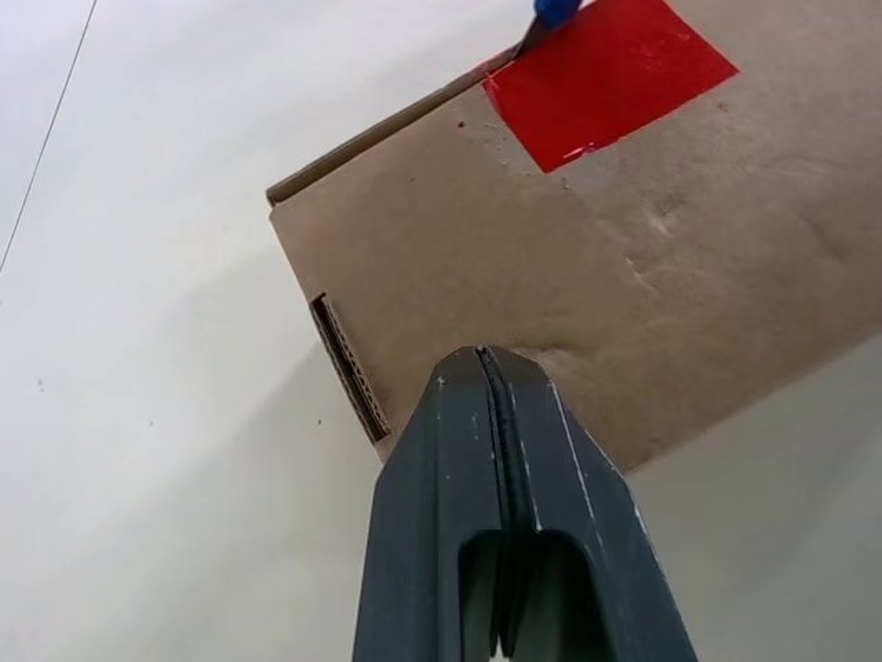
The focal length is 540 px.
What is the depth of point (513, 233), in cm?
11.2
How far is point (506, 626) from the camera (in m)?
0.064
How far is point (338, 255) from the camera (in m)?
0.120
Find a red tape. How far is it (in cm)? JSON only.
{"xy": [608, 72], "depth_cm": 12.2}
